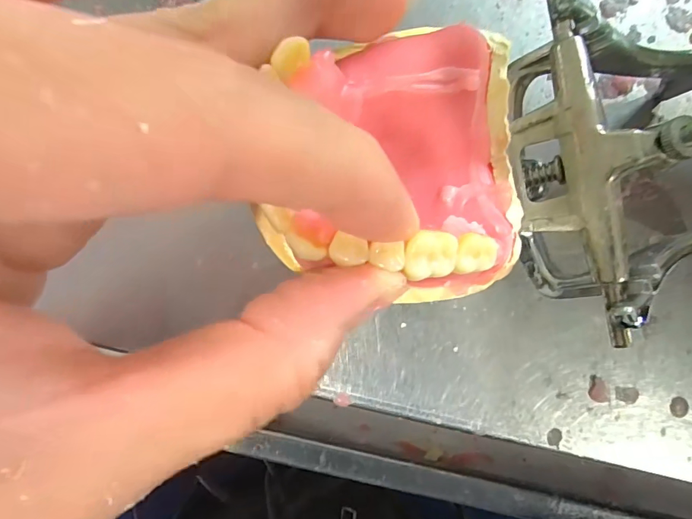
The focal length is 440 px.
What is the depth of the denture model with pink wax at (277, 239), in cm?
8.8
